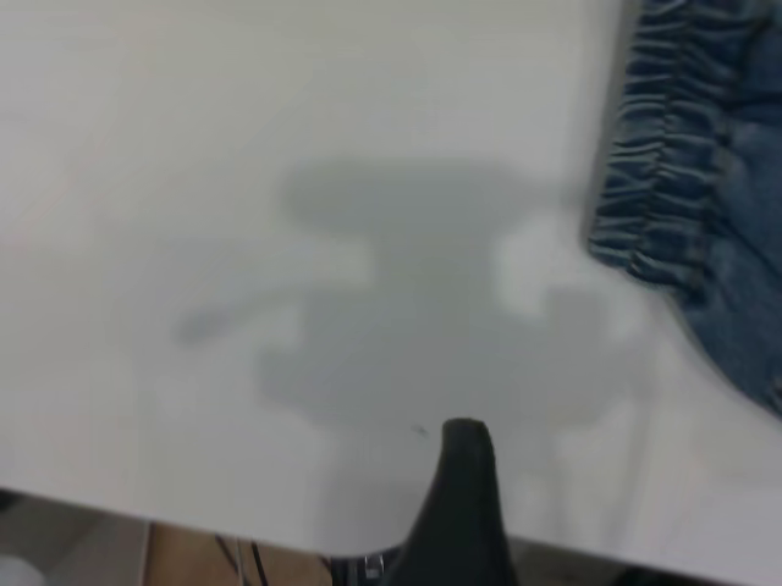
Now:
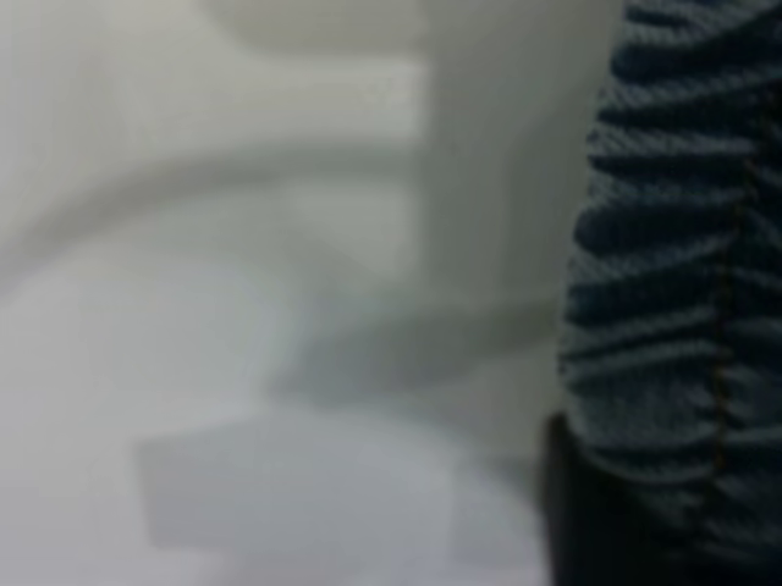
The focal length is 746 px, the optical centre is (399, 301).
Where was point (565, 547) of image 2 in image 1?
on the gripper
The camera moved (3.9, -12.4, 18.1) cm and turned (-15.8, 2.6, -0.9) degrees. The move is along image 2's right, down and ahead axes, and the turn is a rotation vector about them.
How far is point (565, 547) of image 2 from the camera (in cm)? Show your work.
Match in image 1: it moves with the camera, so can't triangulate
Depth by eye ~ 9.0 cm
